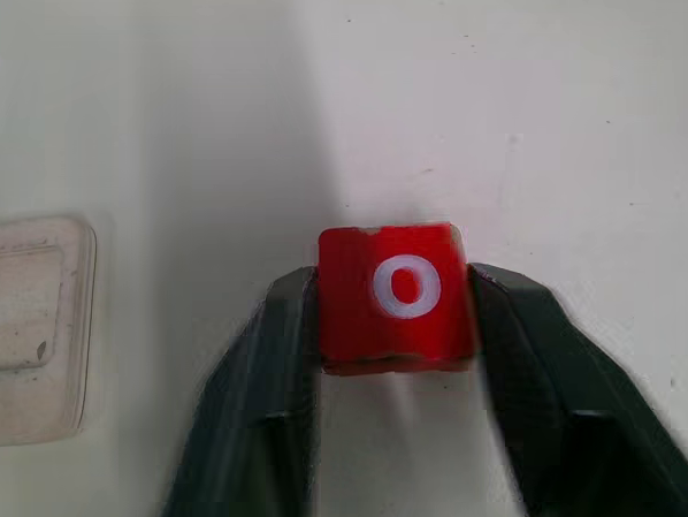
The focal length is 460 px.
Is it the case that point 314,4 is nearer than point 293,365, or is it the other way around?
point 293,365

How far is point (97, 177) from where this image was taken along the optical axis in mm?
129

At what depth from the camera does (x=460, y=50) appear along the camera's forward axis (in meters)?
0.14

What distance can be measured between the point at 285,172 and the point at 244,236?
22mm

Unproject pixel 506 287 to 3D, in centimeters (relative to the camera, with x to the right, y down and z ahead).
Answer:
(2.9, 0.5, 8.3)

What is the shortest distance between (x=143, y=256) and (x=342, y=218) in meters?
0.05

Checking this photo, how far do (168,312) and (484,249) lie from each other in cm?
8.0

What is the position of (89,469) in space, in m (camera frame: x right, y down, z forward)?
(-0.057, 0.047, 0.099)

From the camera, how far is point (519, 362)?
7.1cm

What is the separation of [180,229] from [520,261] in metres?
0.09

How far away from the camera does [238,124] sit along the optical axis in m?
0.13

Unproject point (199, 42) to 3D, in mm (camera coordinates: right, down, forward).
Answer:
(-47, -70, 145)

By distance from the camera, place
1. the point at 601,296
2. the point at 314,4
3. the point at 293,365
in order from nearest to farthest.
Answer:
the point at 293,365, the point at 601,296, the point at 314,4

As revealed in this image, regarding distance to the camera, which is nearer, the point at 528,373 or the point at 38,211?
the point at 528,373

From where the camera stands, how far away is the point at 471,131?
0.13 metres

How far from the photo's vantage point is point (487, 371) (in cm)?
9.0

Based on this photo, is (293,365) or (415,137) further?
(415,137)

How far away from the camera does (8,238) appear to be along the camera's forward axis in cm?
11.8

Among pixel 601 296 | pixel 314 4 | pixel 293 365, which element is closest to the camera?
pixel 293 365

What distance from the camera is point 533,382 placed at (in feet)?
0.22

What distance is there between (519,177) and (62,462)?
130mm

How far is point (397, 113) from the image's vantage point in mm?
132

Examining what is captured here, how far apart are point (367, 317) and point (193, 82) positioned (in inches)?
3.78
